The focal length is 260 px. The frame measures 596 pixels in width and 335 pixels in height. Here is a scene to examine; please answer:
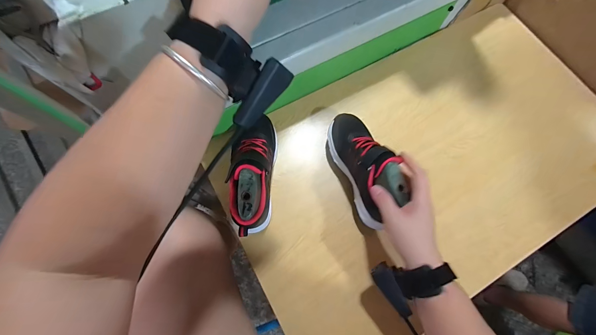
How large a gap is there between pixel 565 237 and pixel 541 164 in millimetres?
997

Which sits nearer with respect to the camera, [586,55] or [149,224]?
[149,224]

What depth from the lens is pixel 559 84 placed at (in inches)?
21.83

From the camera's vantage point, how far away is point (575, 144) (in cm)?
50.9

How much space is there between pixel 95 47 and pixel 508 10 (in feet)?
2.798

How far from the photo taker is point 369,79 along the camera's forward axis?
1.853ft

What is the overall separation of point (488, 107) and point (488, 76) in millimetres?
82

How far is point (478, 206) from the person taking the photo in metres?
0.485

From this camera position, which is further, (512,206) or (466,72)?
(466,72)

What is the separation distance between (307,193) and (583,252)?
1.310m

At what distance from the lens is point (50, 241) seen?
16.8 centimetres

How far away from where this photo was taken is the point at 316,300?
432 mm

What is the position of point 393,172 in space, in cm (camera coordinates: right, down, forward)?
(14.4, 0.7, 39.1)

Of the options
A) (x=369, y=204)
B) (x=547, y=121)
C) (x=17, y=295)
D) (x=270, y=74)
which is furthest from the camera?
(x=547, y=121)

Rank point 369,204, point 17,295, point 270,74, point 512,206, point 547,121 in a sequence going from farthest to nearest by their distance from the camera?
point 547,121
point 512,206
point 369,204
point 270,74
point 17,295

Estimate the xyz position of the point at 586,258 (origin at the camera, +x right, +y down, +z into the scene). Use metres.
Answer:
(1.157, 0.365, 1.043)

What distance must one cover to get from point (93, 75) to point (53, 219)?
172 millimetres

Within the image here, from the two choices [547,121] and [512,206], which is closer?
[512,206]

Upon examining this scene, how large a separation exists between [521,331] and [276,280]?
4.493ft

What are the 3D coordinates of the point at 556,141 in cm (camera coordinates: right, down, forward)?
(50.4, -5.0, 50.7)

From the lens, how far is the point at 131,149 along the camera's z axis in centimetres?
18.1

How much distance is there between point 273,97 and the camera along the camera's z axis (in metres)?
0.253

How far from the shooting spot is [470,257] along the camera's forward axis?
0.461m
